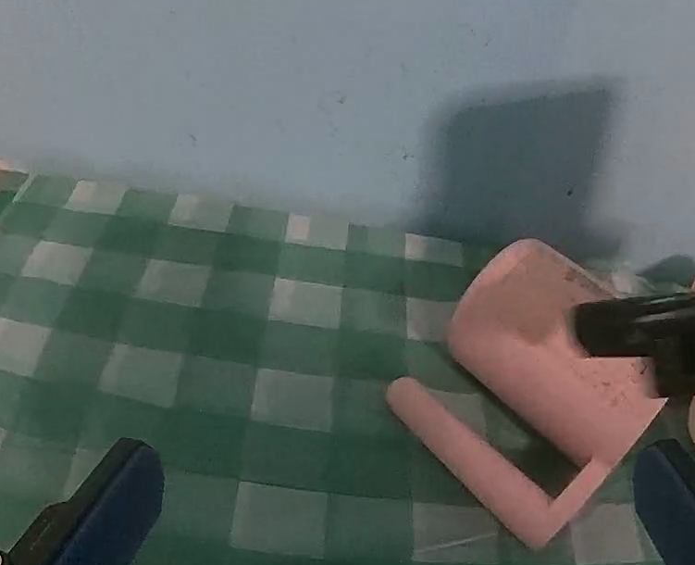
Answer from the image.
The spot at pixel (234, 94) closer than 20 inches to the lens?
Yes.
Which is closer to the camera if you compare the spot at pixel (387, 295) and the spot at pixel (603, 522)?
spot at pixel (603, 522)
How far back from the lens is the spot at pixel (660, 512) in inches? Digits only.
3.5
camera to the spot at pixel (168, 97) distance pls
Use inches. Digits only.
12.1
